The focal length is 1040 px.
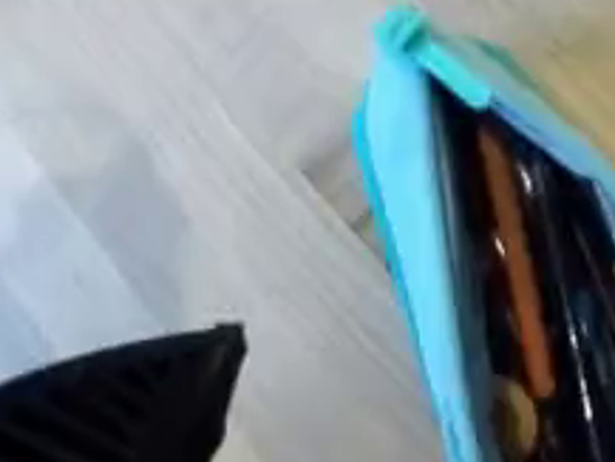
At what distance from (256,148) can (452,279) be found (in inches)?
6.70

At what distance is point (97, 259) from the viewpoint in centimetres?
49.1

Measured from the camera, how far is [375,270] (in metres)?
0.444

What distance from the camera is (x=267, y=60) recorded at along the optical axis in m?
0.488

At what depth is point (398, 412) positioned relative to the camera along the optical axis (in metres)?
0.426

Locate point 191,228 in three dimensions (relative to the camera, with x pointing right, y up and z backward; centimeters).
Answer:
(-5.1, 0.1, -47.9)

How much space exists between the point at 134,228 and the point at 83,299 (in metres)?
0.039

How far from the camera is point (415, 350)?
0.429m

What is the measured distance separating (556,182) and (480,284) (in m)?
0.049

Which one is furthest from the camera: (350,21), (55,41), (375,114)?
(55,41)

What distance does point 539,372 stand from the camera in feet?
1.212

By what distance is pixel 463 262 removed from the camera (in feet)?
1.153

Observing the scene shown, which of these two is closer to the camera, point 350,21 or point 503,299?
point 503,299

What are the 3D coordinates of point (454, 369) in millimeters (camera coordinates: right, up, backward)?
(46, -44, -321)

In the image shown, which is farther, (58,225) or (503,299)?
(58,225)

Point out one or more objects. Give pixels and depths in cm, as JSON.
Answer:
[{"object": "pens", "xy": [573, 369], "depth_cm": 36.6}]

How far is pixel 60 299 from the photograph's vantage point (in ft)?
1.615

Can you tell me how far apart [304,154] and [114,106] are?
10.0 centimetres
